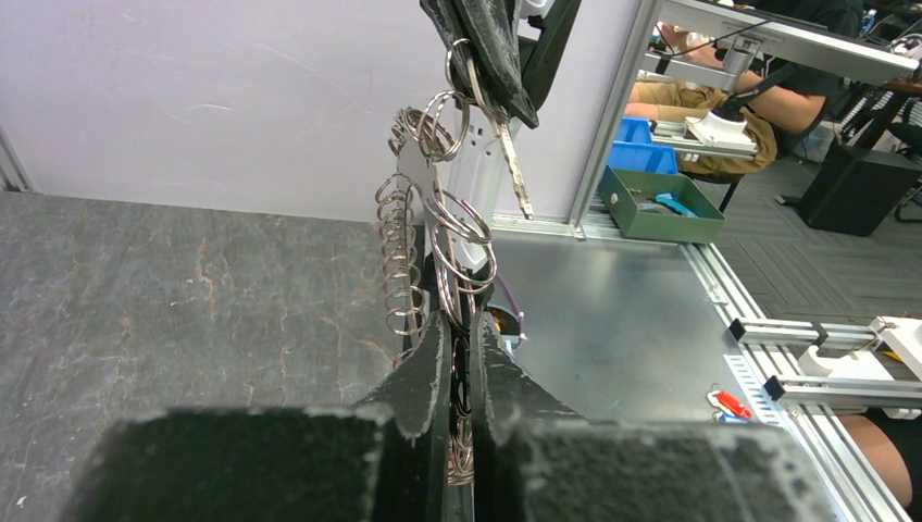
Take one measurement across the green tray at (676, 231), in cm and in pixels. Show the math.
Physical size ≈ 23.5 cm
Edges: (603, 201), (720, 212)
Apparent size = √((720 - 603)² + (212 - 201)²) = 118 px
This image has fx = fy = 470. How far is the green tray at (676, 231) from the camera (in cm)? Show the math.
Distance = focal length × physical size / apparent size = 470 × 23.5 / 118 = 93.6 cm
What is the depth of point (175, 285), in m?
0.677
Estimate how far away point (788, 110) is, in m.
1.311
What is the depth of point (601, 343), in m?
0.709
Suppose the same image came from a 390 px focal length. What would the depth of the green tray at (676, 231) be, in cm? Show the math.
Distance = focal length × physical size / apparent size = 390 × 23.5 / 118 = 77.7 cm
